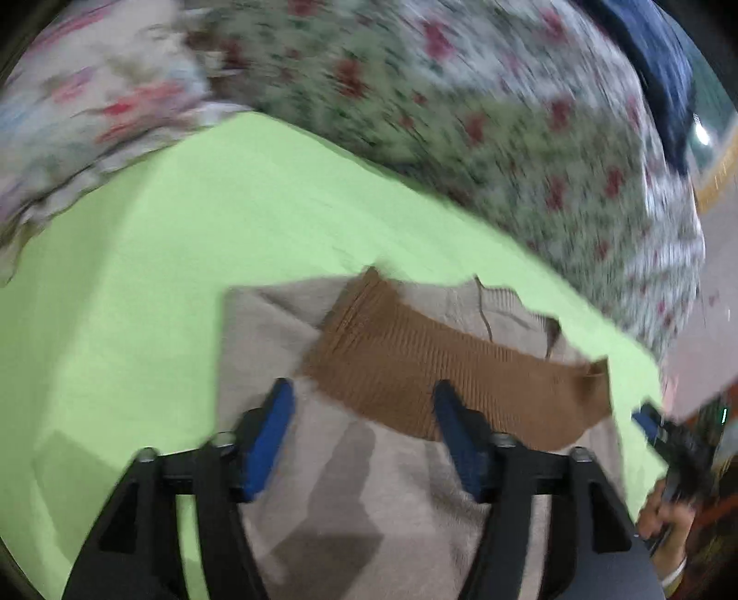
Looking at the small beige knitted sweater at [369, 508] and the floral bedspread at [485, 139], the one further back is the floral bedspread.
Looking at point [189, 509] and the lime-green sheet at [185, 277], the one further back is the lime-green sheet at [185, 277].
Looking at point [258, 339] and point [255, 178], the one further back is point [255, 178].
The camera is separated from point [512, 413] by 199 mm.
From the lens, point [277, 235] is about 189 mm away.
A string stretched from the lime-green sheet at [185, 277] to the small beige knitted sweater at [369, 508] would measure 176 mm.
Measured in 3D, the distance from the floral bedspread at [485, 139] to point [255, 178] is 235 mm.
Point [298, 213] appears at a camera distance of 204 mm.
